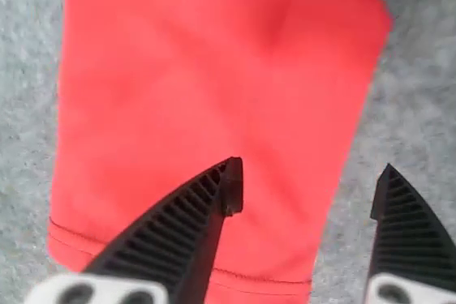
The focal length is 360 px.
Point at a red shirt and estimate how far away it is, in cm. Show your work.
Location: (203, 77)
Edges: (59, 98), (345, 156)
Span in the image = sqrt((345 - 59)^2 + (156 - 98)^2) = 292 px
Real span: about 16.3 cm
Depth = focal length * real span / span in the image = 360 * 16.3 / 292 = 20.1 cm
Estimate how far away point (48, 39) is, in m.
0.202
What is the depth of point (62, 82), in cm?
20.7
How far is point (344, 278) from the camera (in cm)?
20.7
